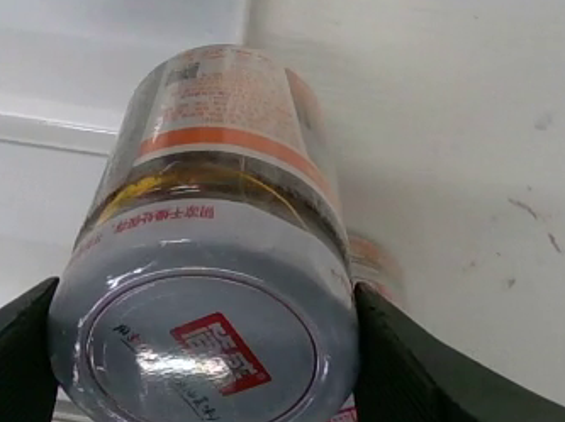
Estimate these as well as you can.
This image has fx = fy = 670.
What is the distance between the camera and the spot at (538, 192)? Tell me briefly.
Roughly 0.300 m.
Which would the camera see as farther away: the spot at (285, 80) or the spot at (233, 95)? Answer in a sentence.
The farther one is the spot at (285, 80).
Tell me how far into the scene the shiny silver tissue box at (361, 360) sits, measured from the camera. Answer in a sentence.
I can't answer that: there isn't a shiny silver tissue box in the photo.
